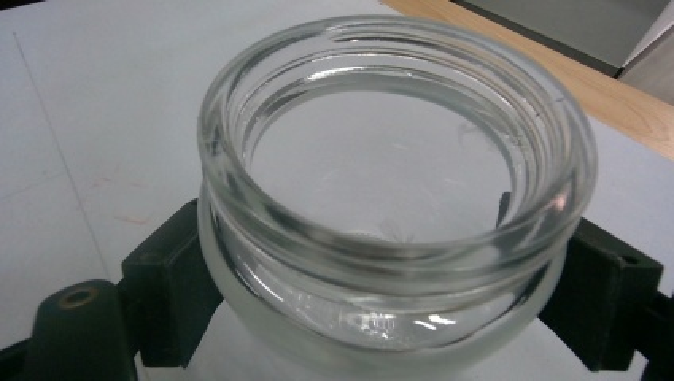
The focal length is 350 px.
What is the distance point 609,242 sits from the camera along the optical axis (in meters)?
0.072

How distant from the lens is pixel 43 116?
232 millimetres

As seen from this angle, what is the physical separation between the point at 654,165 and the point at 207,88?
29.8cm

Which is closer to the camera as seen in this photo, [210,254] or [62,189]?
[210,254]

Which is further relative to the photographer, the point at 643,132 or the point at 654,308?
the point at 643,132

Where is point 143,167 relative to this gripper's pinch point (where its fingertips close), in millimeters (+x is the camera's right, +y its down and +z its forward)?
(-124, -20, 94)

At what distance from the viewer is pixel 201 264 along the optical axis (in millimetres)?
76

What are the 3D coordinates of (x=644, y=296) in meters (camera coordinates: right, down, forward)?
(0.060, 0.021, 0.066)

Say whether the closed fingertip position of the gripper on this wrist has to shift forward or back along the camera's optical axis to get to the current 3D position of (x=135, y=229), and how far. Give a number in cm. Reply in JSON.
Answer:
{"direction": "forward", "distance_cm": 6.8}

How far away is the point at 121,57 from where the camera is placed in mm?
275

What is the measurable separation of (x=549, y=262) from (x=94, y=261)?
19.1cm

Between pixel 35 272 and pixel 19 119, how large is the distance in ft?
0.417

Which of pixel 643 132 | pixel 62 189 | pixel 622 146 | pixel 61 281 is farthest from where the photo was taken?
pixel 643 132

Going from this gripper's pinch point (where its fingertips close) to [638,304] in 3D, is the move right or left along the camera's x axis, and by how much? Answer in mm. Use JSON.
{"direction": "right", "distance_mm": 50}

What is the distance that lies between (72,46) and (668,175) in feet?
1.436

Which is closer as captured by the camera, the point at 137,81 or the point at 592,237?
the point at 592,237

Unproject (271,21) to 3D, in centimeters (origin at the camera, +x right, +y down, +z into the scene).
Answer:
(-6.0, -15.4, 31.4)

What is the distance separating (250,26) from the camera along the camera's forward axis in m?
0.309

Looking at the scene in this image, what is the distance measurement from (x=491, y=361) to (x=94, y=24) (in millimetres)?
391

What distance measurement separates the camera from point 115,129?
0.225 metres

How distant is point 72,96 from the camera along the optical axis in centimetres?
24.5

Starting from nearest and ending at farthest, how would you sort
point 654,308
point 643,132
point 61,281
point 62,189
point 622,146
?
point 654,308 < point 61,281 < point 62,189 < point 622,146 < point 643,132

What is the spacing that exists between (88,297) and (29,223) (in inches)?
6.65

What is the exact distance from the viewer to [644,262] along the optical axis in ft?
0.217

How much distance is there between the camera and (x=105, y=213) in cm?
18.6

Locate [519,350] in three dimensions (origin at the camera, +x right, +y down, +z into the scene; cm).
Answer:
(7.8, 6.8, 14.6)

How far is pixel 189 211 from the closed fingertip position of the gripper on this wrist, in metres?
0.053
